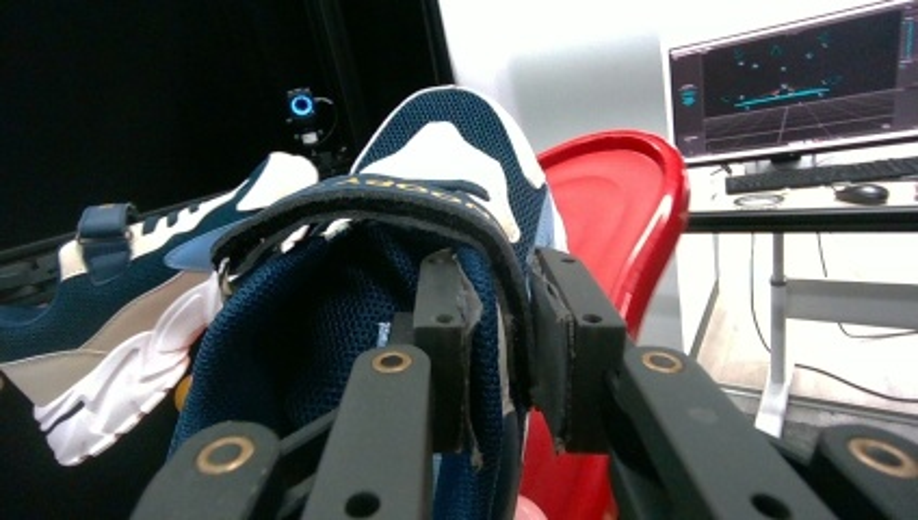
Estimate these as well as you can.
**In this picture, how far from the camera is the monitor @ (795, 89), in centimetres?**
About 127.2 centimetres from the camera.

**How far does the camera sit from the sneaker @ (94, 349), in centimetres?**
About 25.2 centimetres.

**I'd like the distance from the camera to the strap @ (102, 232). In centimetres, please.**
I'd estimate 24.8 centimetres.

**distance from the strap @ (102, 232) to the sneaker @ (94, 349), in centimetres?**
6.4 centimetres or so.

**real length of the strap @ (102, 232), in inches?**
It measures roughly 1.7 inches.

